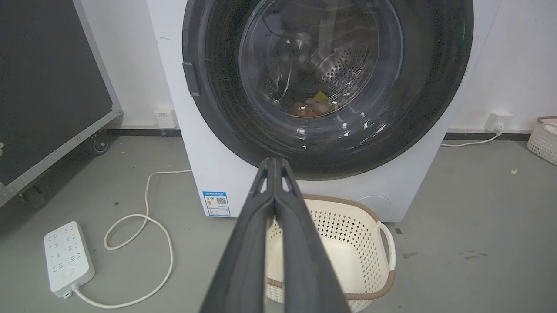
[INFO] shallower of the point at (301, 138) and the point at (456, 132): The point at (301, 138).
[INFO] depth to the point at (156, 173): 91.9 cm.
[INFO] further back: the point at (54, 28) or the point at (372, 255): The point at (54, 28).
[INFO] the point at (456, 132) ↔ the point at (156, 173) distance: 144.4 cm.
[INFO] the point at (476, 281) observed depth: 52.3 cm.
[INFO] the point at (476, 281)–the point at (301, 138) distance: 59.5 cm.
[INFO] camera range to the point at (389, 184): 56.2 cm.
